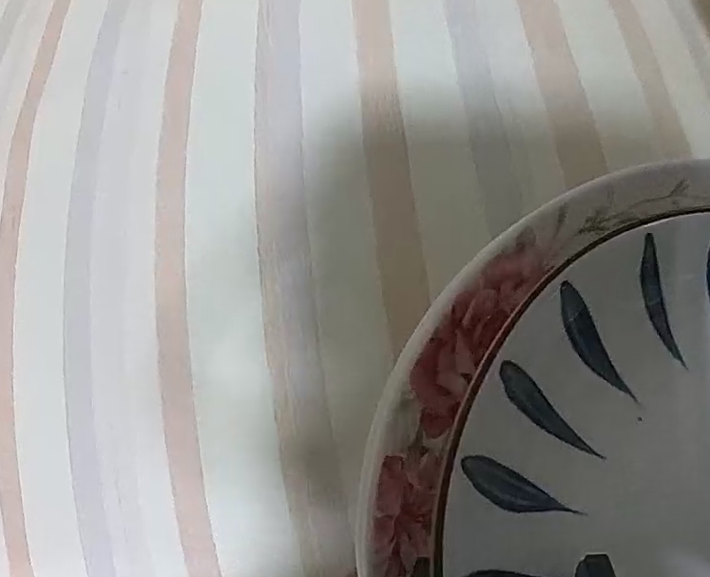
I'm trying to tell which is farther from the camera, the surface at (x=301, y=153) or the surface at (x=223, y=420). The surface at (x=301, y=153) is deeper.
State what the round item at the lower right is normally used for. Serving or holding food
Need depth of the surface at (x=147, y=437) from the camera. It's about 20.3 cm away.
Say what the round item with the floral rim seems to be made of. Glazed ceramic or melamine
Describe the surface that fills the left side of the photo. It is a pale surface with soft pink and lavender stripes.
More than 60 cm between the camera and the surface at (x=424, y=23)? No.
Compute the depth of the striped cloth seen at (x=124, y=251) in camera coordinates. 22.9 cm, roughly.
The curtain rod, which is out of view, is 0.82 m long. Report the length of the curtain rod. The curtain rod is 0.82 m long.
